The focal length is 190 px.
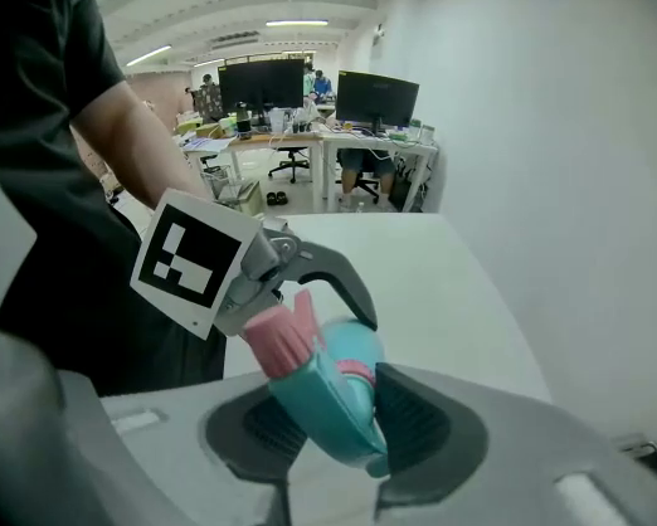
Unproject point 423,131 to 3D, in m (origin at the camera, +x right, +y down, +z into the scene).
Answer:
(0.702, -1.018, 1.185)

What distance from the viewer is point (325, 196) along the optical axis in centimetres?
188.4

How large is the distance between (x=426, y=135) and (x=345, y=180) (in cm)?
78.2

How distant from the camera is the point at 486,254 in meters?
1.02

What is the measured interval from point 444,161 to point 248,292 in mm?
1752

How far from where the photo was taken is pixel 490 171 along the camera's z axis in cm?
88.7

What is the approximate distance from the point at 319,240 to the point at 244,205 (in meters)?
1.43

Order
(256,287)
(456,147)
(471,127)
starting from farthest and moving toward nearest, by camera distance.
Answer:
(456,147)
(471,127)
(256,287)

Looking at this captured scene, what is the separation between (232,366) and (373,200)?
2.02 m

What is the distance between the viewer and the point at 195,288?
11.2cm

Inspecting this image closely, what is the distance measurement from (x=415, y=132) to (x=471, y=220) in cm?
80.6

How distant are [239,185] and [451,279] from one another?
1.88 m

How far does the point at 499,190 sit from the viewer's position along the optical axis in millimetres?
850

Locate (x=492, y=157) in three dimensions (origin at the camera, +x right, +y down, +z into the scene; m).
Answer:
(0.994, -0.666, 0.843)

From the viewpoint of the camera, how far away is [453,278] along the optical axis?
1.289 ft

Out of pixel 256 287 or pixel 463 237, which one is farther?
pixel 463 237

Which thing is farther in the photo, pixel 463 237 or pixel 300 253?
pixel 463 237

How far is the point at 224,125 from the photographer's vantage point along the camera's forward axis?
1.16 metres

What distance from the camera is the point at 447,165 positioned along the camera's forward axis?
4.176ft

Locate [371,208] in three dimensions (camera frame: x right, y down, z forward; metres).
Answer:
(0.444, -0.573, 1.906)

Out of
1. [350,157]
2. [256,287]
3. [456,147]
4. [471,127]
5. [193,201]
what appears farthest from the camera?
[350,157]

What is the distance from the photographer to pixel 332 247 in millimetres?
449

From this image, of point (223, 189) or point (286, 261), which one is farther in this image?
point (223, 189)
